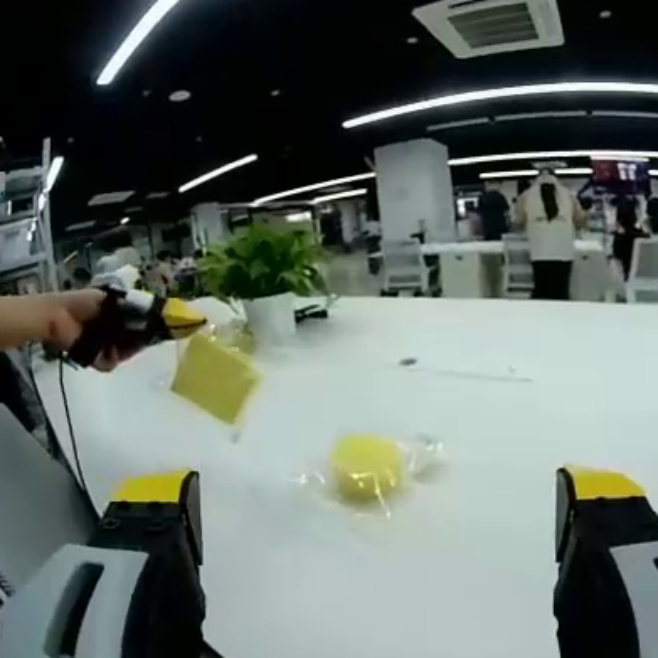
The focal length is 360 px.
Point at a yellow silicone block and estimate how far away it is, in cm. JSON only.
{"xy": [367, 463], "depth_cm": 35.3}
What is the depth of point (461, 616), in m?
0.19
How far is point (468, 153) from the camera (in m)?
5.45
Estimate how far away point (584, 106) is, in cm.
388.9
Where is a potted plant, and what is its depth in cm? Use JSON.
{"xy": [266, 265], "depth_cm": 88.1}
